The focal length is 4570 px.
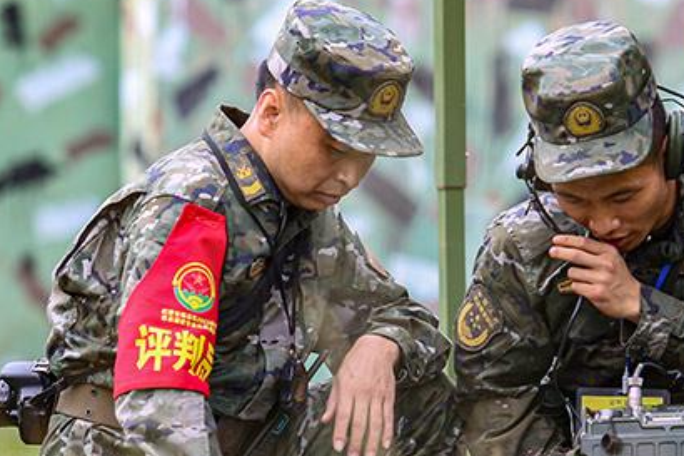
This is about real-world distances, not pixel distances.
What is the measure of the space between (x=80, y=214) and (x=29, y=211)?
219mm

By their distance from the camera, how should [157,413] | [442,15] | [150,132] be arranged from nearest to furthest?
[157,413] → [442,15] → [150,132]

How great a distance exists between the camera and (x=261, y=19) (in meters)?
18.1

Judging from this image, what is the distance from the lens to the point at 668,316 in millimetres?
9724

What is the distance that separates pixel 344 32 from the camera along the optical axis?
958 centimetres

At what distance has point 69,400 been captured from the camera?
9901mm

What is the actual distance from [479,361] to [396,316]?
255 millimetres

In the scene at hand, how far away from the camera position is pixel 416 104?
17.9 meters

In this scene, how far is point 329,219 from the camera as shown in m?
10.3

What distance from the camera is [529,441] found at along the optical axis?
10120 millimetres

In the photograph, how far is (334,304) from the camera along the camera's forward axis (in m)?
10.4

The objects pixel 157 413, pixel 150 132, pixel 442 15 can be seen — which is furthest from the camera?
pixel 150 132

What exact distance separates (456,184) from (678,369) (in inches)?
50.8

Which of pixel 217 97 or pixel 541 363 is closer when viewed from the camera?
pixel 541 363

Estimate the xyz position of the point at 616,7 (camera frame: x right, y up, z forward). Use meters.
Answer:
(1.12, 0.90, 18.60)

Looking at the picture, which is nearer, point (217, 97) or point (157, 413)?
point (157, 413)

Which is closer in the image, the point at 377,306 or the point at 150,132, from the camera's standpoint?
the point at 377,306

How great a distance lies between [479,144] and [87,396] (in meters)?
8.49

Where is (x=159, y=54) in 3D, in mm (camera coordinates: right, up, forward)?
(-716, 680, 17978)

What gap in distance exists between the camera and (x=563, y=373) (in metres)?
10.3

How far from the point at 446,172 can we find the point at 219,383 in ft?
4.49

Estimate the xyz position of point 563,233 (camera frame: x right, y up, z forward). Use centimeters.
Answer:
(48, -1, 1000)

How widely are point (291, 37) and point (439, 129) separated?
4.99 feet
